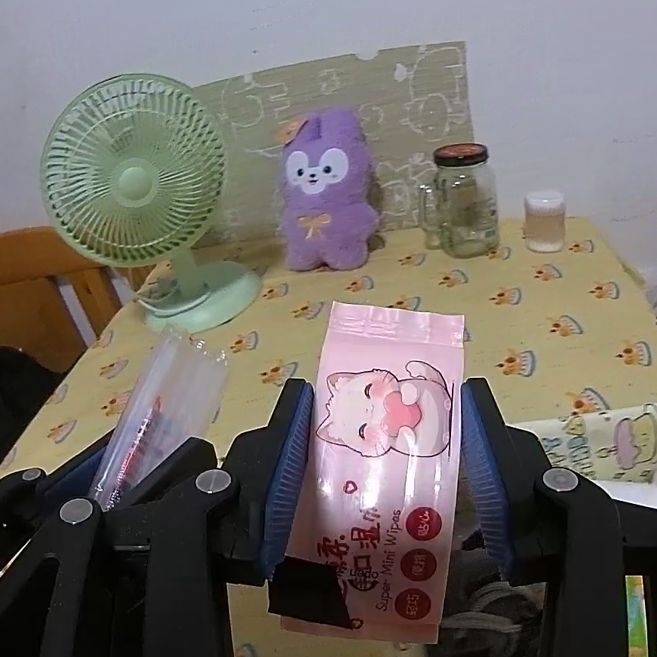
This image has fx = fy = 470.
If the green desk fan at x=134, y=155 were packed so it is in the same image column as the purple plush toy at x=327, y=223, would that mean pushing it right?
yes

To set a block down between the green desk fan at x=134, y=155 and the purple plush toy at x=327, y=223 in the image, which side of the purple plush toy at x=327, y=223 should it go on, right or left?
left

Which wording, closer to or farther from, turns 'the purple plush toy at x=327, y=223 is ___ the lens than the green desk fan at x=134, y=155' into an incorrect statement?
closer to

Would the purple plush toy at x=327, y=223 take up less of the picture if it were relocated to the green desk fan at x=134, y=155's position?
no

